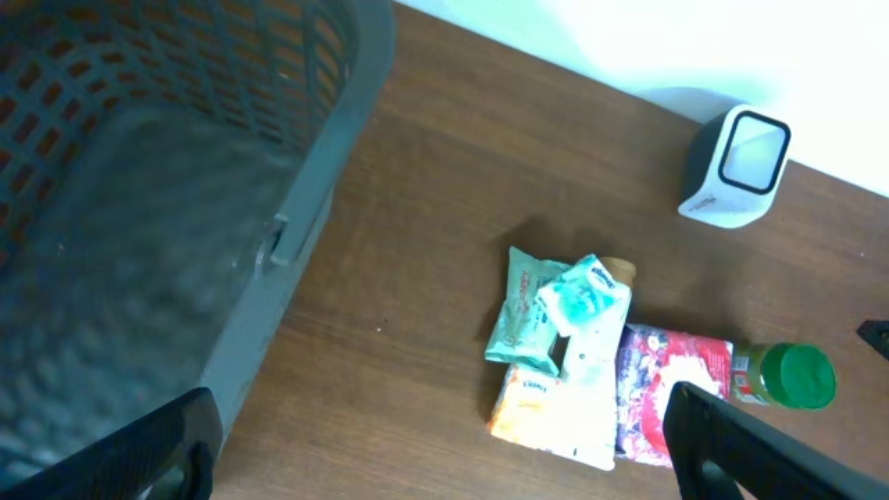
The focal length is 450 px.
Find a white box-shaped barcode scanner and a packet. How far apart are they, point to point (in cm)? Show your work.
White box-shaped barcode scanner: at (739, 146), depth: about 51.0 cm
Packet: at (522, 338), depth: about 46.0 cm
Difference in the image plane: about 33.1 cm
Depth difference = 51.0 - 46.0 = 5.0 cm
Straight-line distance = sqrt(difference in the image plane^2 + depth difference^2) = sqrt(33.1^2 + 5.0^2) = 33.5 cm
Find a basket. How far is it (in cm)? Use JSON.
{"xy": [186, 104], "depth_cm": 44.1}
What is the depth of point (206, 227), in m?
0.435
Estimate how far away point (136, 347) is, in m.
0.402
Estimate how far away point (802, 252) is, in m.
0.591
